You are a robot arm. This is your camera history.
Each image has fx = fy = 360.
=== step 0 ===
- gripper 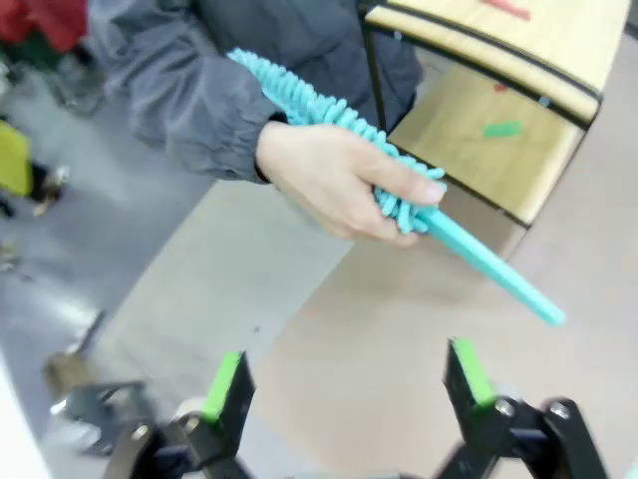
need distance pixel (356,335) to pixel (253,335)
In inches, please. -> ~42.2 inches.
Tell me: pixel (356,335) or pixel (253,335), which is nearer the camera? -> Pixel (356,335).
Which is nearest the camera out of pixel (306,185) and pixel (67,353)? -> Pixel (306,185).
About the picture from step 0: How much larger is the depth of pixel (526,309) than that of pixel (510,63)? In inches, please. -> ~9.7 inches.
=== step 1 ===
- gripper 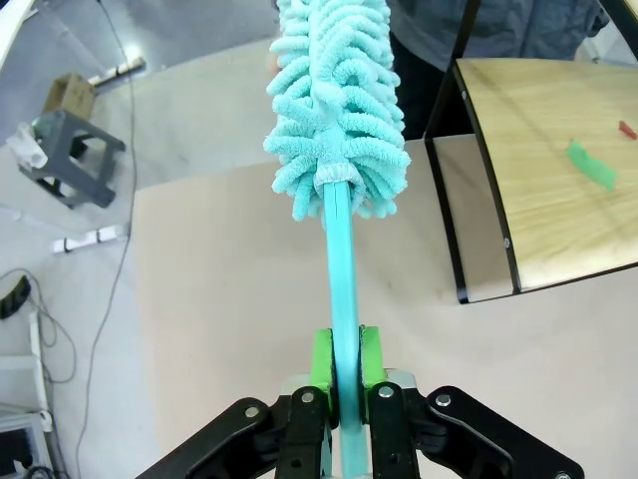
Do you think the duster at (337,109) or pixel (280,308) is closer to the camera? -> The duster at (337,109).
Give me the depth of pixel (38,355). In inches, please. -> ~51.0 inches.
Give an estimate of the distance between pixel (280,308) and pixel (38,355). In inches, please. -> ~64.9 inches.
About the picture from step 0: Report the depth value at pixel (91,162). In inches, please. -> ~87.8 inches.
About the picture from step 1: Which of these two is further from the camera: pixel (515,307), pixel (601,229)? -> Pixel (515,307).
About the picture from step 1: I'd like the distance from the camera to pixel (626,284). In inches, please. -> ~14.3 inches.
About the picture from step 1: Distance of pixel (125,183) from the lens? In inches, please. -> ~59.2 inches.
